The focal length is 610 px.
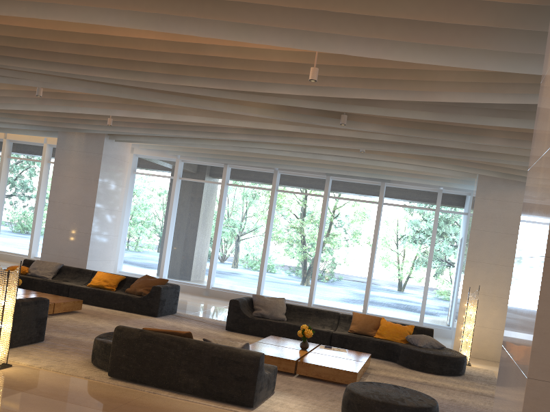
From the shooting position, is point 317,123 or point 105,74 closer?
point 105,74

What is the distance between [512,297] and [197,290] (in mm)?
12533

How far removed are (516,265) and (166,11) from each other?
360 cm

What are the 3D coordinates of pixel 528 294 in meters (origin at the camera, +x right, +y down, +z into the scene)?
(1.44, 0.50, 3.40)

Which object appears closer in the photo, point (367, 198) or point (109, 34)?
point (109, 34)

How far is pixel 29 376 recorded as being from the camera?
244 inches

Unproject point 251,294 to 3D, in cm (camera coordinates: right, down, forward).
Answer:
(-61, 232, 1569)

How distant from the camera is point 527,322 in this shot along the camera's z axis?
3274mm

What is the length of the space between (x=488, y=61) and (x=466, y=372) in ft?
20.3

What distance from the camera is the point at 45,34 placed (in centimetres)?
751

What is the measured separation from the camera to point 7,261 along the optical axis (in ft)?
57.5

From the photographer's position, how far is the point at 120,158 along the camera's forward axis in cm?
1503

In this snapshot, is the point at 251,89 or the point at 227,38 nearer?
the point at 227,38

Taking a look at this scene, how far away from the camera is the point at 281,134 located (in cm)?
1089

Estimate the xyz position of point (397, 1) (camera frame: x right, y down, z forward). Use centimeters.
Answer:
(98, -164, 497)

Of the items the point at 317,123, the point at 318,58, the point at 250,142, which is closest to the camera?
the point at 318,58

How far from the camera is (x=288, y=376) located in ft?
25.4

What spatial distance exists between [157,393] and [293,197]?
991 cm

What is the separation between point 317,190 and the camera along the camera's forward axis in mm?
15551

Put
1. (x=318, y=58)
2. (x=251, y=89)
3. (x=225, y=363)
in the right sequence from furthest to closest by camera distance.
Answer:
(x=251, y=89)
(x=318, y=58)
(x=225, y=363)

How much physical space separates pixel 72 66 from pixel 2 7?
6.75 feet

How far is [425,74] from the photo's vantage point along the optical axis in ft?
21.5

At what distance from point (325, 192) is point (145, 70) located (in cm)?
825
